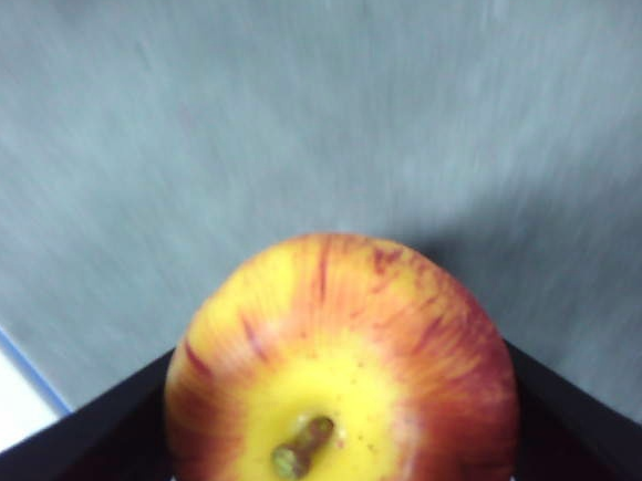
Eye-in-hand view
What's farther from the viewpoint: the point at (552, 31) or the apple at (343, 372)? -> point at (552, 31)
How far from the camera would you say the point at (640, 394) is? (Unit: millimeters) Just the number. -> 215
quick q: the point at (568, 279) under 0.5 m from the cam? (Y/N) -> Y
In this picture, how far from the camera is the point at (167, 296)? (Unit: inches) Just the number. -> 9.8
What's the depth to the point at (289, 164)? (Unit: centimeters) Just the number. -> 24.8
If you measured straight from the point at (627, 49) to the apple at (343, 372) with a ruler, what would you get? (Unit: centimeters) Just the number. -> 23.6
